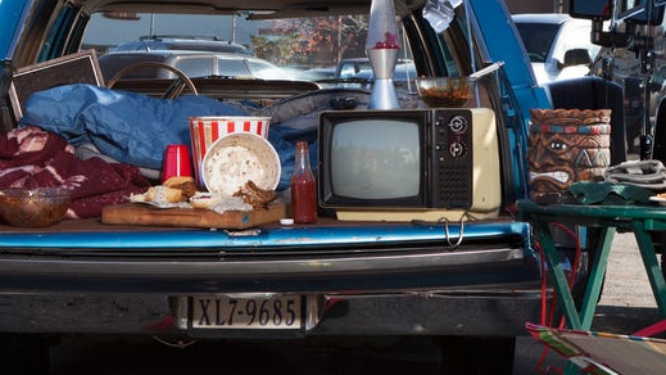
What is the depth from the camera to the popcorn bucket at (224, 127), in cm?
525.4
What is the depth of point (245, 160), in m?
5.164
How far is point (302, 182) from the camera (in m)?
4.875
